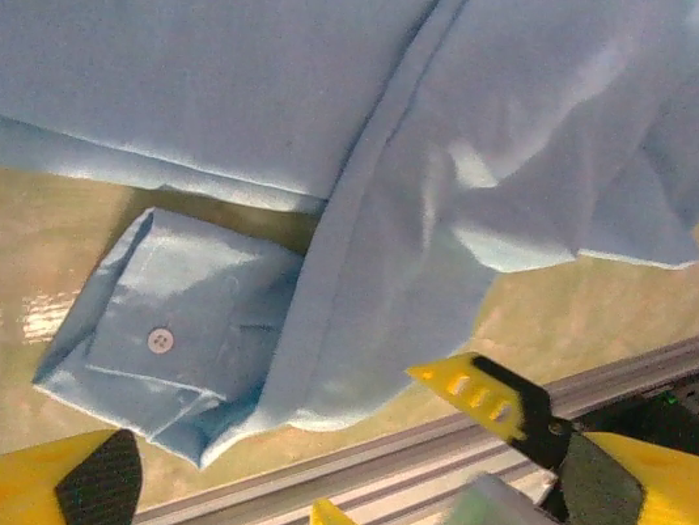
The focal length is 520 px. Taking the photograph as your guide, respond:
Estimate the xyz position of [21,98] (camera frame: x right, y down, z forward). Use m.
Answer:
(-0.118, -0.059, 0.182)

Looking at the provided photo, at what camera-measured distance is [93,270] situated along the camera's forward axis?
0.717ft

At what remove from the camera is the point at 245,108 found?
215 mm

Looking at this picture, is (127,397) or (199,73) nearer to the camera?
(199,73)

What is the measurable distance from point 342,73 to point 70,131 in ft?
0.385

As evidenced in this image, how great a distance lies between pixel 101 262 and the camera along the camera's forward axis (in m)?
0.218

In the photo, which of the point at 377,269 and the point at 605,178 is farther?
the point at 605,178

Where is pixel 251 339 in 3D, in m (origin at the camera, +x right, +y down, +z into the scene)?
(-0.048, 0.038, 0.250)

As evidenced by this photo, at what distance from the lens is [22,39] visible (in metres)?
0.177

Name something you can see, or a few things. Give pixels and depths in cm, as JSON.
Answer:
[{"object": "small white button", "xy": [160, 338], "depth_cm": 23.6}, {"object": "sleeve", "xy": [364, 278], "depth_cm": 25.5}]

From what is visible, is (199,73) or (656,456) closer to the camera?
(656,456)

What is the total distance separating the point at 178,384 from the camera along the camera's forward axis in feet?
0.786

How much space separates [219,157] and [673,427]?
472 millimetres

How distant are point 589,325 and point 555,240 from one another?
143 mm

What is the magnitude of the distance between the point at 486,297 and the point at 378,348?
0.105 metres

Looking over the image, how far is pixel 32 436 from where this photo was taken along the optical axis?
9.17 inches

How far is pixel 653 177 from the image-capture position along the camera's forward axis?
33.5cm

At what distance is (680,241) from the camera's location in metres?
0.369
